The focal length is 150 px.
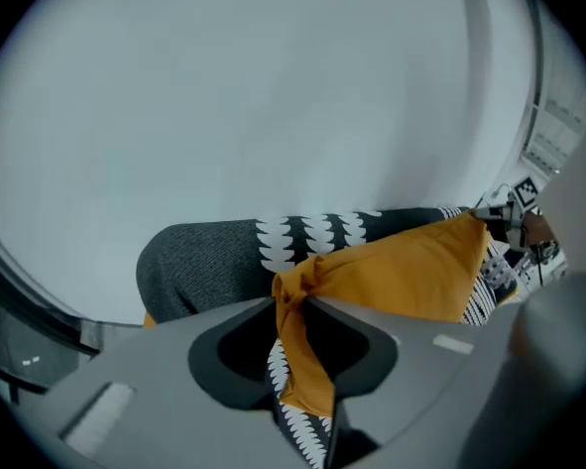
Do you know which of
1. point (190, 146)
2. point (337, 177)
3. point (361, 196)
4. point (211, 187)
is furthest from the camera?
point (361, 196)

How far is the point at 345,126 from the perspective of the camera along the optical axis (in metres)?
0.135

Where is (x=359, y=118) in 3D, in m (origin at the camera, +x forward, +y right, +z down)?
(0.132, 0.074, -0.129)

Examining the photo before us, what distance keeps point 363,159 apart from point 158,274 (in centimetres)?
30.3

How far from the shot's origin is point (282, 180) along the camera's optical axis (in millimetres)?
159

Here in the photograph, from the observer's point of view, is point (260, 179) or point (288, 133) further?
point (260, 179)

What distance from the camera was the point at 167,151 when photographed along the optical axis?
0.099m

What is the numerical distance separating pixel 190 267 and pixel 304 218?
0.162 metres

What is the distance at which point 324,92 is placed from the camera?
4.15 inches

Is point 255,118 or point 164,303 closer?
point 255,118

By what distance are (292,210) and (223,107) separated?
137mm

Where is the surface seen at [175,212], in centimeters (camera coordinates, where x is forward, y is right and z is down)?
(14.2, -13.1, -2.3)

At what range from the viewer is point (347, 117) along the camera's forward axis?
0.420 ft

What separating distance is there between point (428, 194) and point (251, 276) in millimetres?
442

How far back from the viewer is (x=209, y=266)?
0.548ft

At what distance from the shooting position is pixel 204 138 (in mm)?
105

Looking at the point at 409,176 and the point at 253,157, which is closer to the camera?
the point at 253,157

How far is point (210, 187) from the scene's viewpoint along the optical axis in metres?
0.138

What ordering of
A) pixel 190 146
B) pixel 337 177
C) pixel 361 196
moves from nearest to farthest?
pixel 190 146 → pixel 337 177 → pixel 361 196

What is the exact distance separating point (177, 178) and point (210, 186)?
34 mm

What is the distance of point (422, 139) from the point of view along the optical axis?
17.6cm

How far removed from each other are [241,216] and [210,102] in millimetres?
122

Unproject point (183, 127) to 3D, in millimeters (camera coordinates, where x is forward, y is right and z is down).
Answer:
(93, -93, -90)
